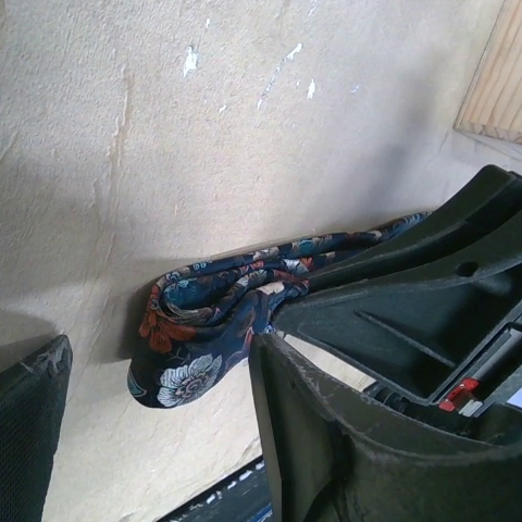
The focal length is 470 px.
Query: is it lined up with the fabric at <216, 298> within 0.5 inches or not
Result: No.
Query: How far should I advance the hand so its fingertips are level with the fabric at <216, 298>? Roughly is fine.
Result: About 0.03 metres.
